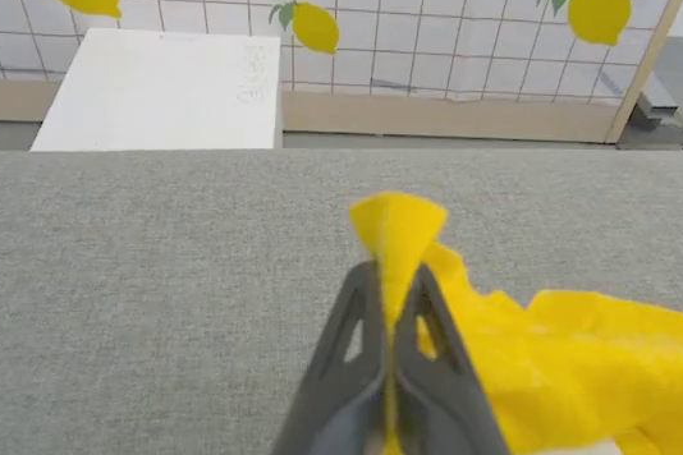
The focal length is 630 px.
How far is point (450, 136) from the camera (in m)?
0.852
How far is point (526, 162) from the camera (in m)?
0.281
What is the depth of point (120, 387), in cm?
18.4
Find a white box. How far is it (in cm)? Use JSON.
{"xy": [161, 90], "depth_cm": 64.6}
